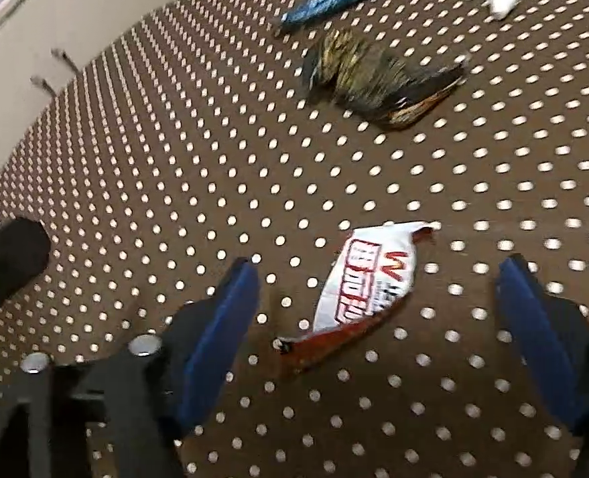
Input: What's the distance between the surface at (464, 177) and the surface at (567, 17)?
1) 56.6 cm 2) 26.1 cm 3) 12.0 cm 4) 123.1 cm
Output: 3
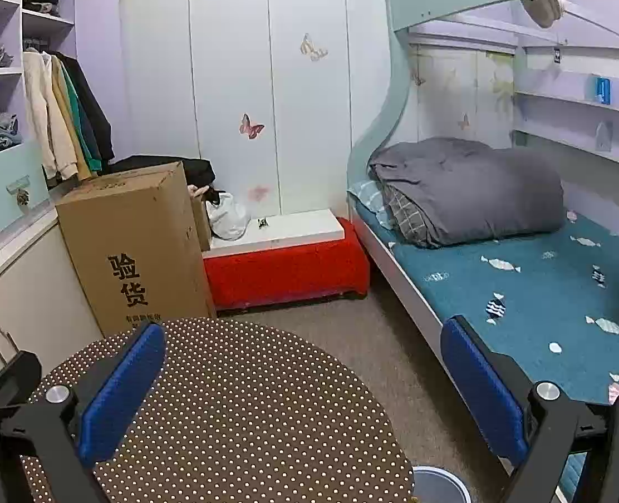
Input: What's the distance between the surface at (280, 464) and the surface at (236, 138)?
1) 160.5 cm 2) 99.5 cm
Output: 1
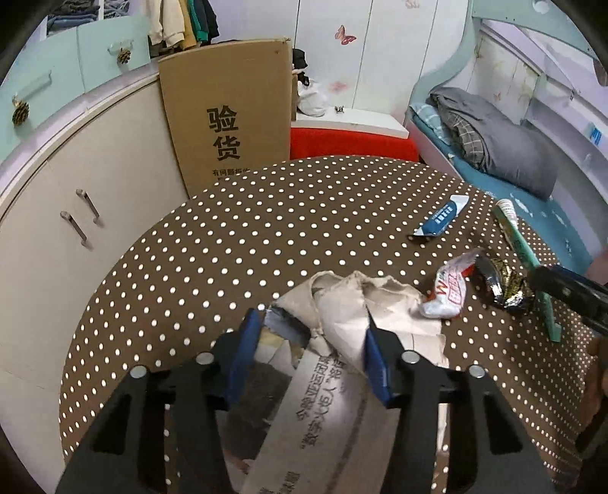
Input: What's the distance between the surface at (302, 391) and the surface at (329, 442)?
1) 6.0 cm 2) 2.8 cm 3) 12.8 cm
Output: 2
